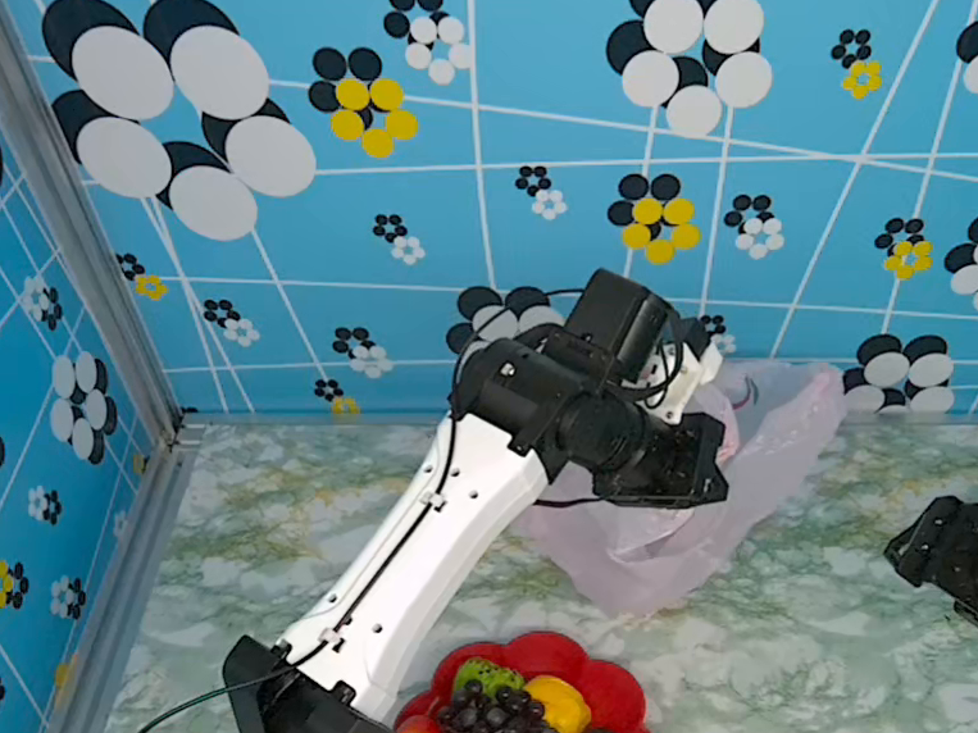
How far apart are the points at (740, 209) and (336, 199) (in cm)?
44.5
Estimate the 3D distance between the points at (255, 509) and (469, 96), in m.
0.536
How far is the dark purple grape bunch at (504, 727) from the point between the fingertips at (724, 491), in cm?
29.0
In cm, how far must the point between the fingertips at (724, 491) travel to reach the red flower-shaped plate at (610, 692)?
26.4
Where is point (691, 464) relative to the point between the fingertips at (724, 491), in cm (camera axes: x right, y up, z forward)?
-4.1, 1.8, -9.8
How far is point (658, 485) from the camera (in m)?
0.699
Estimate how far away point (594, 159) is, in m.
0.998
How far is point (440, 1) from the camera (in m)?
0.878
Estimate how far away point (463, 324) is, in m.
1.166
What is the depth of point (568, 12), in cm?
88.9
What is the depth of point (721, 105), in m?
0.954
